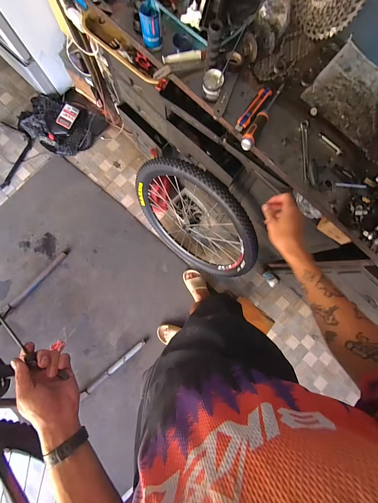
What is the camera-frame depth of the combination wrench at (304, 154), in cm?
64.4
